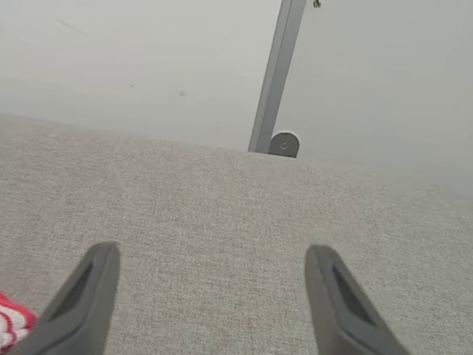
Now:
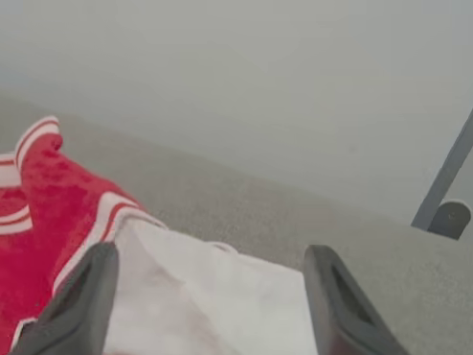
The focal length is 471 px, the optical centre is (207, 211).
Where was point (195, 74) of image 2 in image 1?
[8, 39]
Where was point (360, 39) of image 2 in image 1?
out of view
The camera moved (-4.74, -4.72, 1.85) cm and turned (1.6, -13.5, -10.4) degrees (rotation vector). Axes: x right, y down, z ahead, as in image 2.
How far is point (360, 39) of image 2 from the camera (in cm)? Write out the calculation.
In image 1: out of view, so can't triangulate
Depth by eye ≈ 50.4 cm
